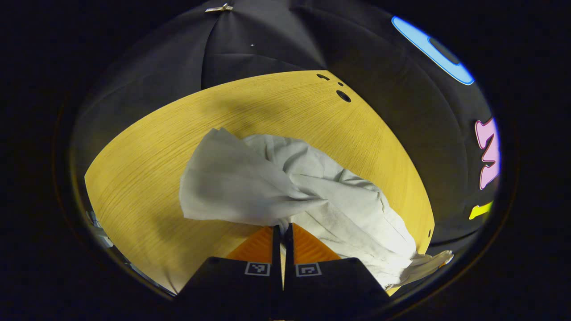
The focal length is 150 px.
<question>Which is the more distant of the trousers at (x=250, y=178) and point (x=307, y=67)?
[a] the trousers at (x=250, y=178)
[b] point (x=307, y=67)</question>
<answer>[b]</answer>
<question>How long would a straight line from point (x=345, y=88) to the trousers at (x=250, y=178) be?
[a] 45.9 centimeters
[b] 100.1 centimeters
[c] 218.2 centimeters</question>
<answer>[a]</answer>
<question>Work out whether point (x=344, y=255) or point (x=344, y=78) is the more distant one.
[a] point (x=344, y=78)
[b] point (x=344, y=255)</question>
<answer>[a]</answer>
